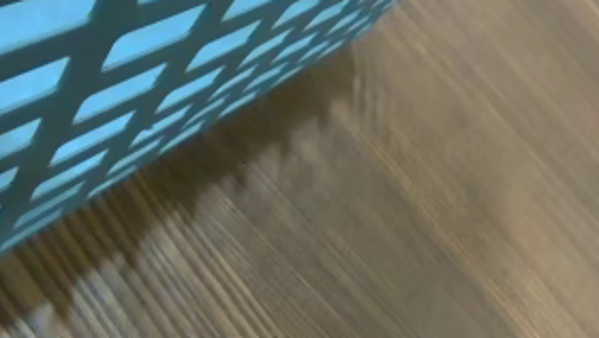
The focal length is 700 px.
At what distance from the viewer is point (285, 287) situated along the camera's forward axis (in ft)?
1.091

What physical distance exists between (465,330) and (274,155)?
14.1 centimetres

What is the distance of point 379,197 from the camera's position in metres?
0.392

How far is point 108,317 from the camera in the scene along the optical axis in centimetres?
28.6

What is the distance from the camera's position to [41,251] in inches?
11.35

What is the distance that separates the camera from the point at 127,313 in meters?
0.290

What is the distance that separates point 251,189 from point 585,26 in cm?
40.6

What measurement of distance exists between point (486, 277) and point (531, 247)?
52 millimetres

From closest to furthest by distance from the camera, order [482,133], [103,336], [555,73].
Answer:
[103,336] < [482,133] < [555,73]

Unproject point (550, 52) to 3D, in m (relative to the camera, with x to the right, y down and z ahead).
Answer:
(0.206, -0.095, 0.564)

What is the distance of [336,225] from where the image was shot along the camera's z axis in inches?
14.46

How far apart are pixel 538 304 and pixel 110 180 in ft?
0.868

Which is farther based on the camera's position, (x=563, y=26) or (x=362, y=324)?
(x=563, y=26)

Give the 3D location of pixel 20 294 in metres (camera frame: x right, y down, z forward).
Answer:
(-0.108, 0.049, 0.275)

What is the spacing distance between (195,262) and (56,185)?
0.098m

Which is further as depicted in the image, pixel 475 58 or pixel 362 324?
pixel 475 58

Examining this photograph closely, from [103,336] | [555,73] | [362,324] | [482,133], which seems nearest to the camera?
[103,336]

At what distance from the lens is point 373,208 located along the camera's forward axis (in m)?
0.385

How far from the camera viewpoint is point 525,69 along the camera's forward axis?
53.3 cm

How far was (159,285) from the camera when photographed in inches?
11.94

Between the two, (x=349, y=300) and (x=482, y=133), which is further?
(x=482, y=133)

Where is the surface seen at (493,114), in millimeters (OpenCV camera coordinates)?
(136, -38, 483)
